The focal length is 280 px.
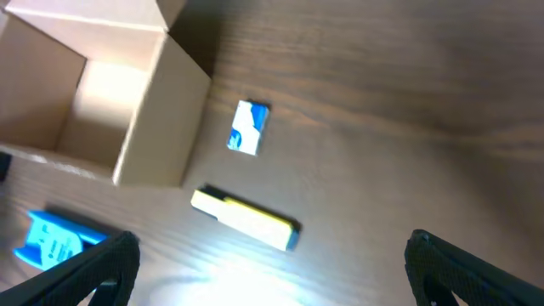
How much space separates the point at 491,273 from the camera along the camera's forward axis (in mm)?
63

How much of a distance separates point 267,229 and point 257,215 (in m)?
0.017

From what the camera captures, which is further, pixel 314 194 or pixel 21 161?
pixel 21 161

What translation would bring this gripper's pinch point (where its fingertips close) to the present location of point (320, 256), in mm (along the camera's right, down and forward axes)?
(51, 69, 178)

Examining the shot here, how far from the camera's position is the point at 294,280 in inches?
10.79

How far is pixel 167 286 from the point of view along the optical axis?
30.0 centimetres

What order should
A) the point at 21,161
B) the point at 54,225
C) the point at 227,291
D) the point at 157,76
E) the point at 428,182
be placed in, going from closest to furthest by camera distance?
the point at 157,76 < the point at 428,182 < the point at 227,291 < the point at 54,225 < the point at 21,161

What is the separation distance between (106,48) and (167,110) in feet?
0.409

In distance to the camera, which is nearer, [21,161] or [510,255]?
[510,255]

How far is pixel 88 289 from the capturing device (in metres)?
0.071

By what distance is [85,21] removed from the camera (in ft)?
0.826

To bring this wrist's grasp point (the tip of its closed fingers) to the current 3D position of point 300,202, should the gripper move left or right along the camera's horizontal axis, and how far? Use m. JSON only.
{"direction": "right", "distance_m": 0.032}

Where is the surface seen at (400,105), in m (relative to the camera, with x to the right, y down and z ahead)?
(0.133, -0.046, 0.278)

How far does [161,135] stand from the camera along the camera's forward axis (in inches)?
10.06

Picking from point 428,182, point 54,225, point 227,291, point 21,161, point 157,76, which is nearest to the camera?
point 157,76

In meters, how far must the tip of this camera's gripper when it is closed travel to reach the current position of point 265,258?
0.203

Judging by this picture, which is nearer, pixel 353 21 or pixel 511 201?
pixel 511 201

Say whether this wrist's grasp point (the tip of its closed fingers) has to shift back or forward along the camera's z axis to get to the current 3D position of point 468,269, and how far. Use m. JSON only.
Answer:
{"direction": "back", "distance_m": 0.029}

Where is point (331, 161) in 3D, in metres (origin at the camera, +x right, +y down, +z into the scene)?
(0.064, 0.010, 0.284)

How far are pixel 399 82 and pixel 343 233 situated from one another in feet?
0.536

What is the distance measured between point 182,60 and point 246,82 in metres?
0.079

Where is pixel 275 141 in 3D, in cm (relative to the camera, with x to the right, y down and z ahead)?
(0.7, -1.1, 29.9)

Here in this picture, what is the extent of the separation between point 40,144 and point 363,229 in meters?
0.387

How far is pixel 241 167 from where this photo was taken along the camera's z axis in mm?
302

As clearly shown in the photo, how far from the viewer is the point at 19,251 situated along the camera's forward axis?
32.4cm

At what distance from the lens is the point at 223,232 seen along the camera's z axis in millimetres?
296

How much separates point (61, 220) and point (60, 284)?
0.342m
